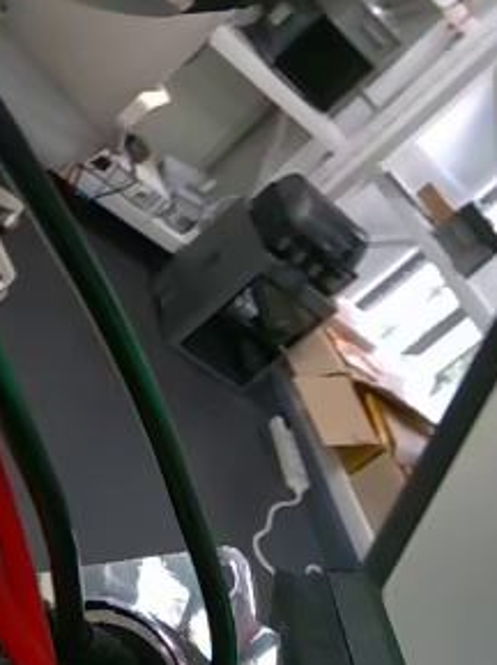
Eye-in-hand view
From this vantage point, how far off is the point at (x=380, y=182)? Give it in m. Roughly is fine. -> 3.3 meters
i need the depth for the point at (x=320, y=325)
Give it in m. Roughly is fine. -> 3.3 meters
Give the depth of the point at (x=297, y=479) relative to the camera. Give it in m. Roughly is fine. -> 3.2 meters
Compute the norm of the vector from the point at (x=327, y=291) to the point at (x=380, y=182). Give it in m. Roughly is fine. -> 0.5 meters
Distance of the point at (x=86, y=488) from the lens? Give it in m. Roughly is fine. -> 2.1 meters
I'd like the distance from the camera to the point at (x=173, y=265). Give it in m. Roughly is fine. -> 3.3 meters
